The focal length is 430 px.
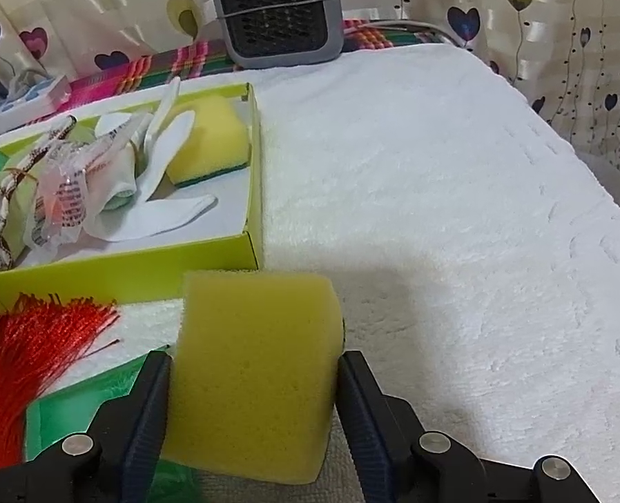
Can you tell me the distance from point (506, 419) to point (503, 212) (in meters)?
0.112

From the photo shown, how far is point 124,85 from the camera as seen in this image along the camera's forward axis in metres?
0.441

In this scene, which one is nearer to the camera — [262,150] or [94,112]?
[262,150]

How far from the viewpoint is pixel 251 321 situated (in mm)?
106

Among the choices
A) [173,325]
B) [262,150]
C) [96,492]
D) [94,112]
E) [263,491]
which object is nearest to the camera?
[96,492]

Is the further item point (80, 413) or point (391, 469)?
point (80, 413)

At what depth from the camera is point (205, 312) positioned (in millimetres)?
108

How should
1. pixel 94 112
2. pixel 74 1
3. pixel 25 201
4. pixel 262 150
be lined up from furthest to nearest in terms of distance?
1. pixel 74 1
2. pixel 94 112
3. pixel 262 150
4. pixel 25 201

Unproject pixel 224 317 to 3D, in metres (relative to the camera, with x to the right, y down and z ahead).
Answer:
(-0.022, 0.017, 0.107)

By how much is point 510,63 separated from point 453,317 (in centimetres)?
52.8

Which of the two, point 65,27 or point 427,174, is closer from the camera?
point 427,174

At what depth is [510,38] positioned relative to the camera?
500 millimetres

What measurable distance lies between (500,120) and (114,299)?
26.9cm

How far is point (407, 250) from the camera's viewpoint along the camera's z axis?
19.6 centimetres

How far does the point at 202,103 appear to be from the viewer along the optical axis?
0.245m

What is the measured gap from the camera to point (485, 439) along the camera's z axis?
0.426 ft

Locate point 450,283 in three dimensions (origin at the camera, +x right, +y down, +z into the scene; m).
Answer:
(0.062, 0.014, 0.180)

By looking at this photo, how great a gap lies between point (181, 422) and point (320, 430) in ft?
0.112

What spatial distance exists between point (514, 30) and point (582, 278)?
0.478 m

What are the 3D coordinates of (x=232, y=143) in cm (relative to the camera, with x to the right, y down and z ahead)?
(-4.3, -6.1, 23.1)

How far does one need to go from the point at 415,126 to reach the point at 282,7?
18.3 cm

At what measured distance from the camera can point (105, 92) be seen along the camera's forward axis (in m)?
0.435

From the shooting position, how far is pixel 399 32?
1.501 ft
